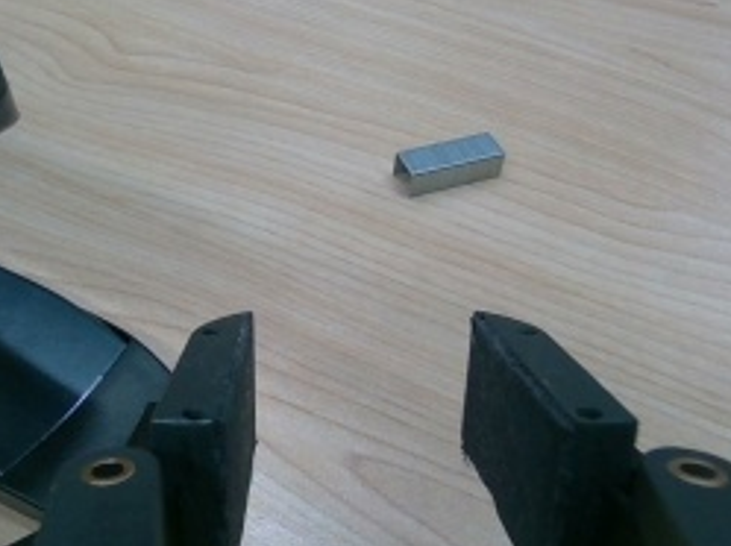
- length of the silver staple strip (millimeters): 36
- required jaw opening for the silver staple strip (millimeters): 16
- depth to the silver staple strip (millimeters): 208
